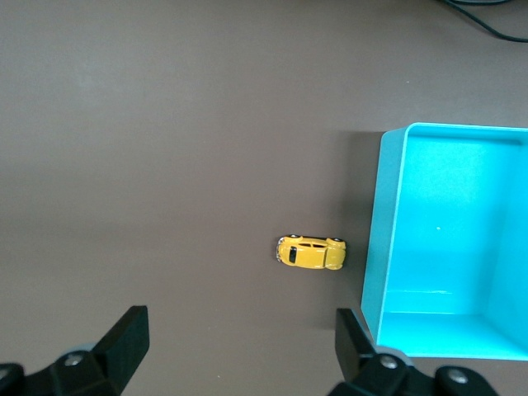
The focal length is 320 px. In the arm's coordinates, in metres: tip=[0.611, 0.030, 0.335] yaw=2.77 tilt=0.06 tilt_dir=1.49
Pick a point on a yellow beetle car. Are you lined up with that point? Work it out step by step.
Yellow beetle car: at (307, 252)
Where the gripper would land: (253, 201)
Gap right in the picture ≈ 0.080 m
Gap up in the picture ≈ -0.073 m
Picture right, in the arm's axes = (cos(yaw), sin(yaw)) = (cos(2.77), sin(2.77)) = (-0.932, 0.363)
Picture up, in the arm's axes = (-sin(yaw), cos(yaw)) = (-0.363, -0.932)
Move = gap right × picture right + gap up × picture up = 0.080 × (-0.932, 0.363) + (-0.073) × (-0.363, -0.932) = (-0.048, 0.097) m
Target = tip + move = (0.611, 0.030) + (-0.048, 0.097) = (0.563, 0.127) m
Length of the move = √((-0.048)² + 0.097²) = 0.108 m
Lined up (within 0.02 m)? 0.108 ≥ 0.02, so no
